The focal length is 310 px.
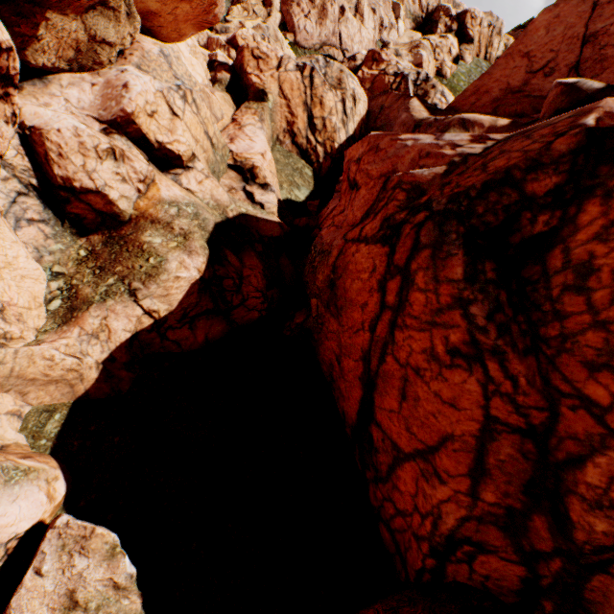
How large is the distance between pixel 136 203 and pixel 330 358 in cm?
1065

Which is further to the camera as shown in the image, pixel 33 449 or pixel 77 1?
pixel 77 1

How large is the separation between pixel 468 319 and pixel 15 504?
11560 mm

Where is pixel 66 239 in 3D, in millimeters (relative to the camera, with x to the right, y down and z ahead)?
(-10122, -2849, 12930)

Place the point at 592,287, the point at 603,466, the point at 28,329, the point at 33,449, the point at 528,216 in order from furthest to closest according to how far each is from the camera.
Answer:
the point at 28,329, the point at 33,449, the point at 528,216, the point at 592,287, the point at 603,466

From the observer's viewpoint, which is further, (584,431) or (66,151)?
(66,151)

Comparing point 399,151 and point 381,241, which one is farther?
point 399,151

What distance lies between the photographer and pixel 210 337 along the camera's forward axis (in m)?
13.2

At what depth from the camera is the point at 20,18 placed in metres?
10.9

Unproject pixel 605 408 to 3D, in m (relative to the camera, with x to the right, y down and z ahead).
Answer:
(5.12, 1.73, 5.26)

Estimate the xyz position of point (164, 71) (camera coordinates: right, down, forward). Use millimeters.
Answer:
(-6682, -11046, 14398)

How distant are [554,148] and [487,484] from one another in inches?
303

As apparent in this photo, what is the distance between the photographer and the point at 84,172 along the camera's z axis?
1187 cm

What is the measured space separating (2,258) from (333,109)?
25.0 m

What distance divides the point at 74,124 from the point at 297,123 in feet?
59.7

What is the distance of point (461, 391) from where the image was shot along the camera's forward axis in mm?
7023

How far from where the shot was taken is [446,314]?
23.9 ft

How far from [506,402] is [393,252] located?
4.89m

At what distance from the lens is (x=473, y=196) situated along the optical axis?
25.4ft

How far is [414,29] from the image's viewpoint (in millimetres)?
50906

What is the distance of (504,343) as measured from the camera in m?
6.68

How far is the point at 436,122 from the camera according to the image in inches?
851

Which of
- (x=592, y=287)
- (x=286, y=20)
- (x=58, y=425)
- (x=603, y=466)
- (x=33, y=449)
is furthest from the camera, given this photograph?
(x=286, y=20)
